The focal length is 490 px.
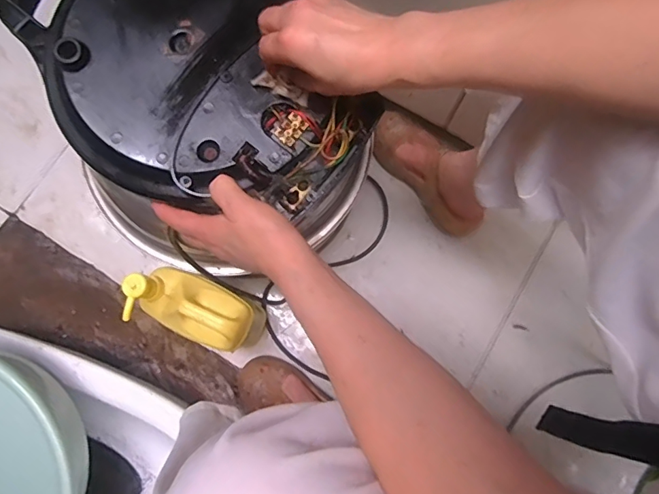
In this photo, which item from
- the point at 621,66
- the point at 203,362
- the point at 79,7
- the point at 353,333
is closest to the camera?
the point at 621,66

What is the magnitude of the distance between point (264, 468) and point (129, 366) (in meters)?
0.592

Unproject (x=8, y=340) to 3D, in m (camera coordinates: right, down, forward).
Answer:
(-0.437, 0.125, 0.672)

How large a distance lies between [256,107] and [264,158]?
0.049 meters

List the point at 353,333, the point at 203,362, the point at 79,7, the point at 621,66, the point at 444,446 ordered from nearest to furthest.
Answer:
the point at 621,66, the point at 444,446, the point at 353,333, the point at 79,7, the point at 203,362

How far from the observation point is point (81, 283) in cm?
82.6

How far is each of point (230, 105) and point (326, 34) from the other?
0.419 ft

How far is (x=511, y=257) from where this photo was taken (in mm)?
831

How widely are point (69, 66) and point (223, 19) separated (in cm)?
14.4

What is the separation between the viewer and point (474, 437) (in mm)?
320

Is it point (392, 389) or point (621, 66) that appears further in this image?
point (392, 389)

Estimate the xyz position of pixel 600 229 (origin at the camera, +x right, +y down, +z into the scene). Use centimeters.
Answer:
(23.7, -1.7, 43.7)

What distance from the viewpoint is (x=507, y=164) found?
1.567ft

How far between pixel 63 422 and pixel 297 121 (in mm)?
497

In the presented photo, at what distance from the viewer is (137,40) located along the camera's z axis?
43.5 centimetres

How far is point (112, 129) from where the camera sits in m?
0.428

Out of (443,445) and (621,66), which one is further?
(443,445)

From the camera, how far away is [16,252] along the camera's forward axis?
837 millimetres

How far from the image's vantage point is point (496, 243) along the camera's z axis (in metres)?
0.832

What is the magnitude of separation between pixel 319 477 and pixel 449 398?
0.098 m

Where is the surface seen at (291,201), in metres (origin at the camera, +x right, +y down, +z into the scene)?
(-0.036, -0.044, 0.461)

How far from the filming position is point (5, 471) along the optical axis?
710mm

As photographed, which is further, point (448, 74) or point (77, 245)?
point (77, 245)
